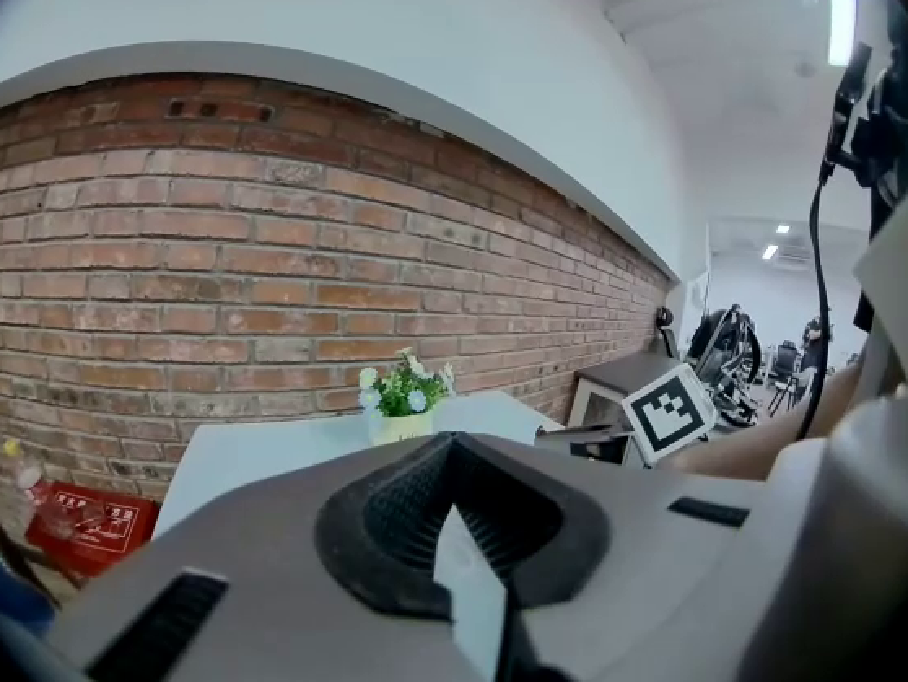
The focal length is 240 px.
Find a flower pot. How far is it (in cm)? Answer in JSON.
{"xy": [389, 428], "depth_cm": 40.9}
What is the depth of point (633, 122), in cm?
83.3
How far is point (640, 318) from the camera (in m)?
1.489
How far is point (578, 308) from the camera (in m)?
0.966
